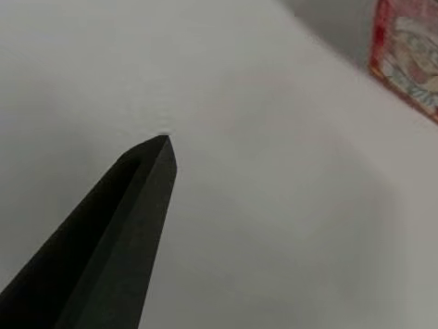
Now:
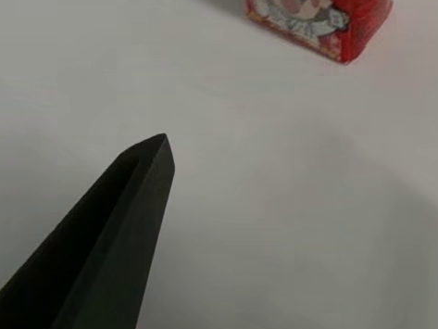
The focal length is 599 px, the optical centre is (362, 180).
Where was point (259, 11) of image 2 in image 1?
[382, 70]
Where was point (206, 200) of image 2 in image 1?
[311, 241]
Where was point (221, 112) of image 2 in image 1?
[334, 159]
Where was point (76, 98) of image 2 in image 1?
[200, 120]
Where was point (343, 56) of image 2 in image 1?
out of view
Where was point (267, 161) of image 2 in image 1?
[371, 215]
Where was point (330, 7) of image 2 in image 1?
out of view
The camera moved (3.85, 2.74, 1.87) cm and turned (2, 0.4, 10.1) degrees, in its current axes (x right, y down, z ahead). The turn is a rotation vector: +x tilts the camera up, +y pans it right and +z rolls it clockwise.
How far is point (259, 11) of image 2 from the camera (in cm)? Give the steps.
Same point in image 1: (382, 70)
Lens distortion: small
Corrected for the turn = (382, 70) rotated by (-2, -0.4, -10.1) degrees = (360, 90)
Disparity in x = 360 - 259 = 101 px
Pixels from centre = 360 - 362 = -2 px
Depth = (focal length × move right - pixels from centre × move ahead) / disparity = (599 × 3.85 - (-2) × 1.87) / 101 = (2306.15 - (-3.74)) / 101 = 2309.89 / 101 = 22.9 cm
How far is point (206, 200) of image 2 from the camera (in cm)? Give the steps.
Same point in image 1: (311, 241)
Lens distortion: small
Corrected for the turn = (311, 241) rotated by (-2, -0.4, -10.1) degrees = (320, 271)
Disparity in x = 320 - 206 = 114 px
Pixels from centre = 320 - 362 = -42 px
Depth = (focal length × move right - pixels from centre × move ahead) / disparity = (599 × 3.85 - (-42) × 1.87) / 114 = (2306.15 - (-78.54)) / 114 = 2384.69 / 114 = 20.9 cm
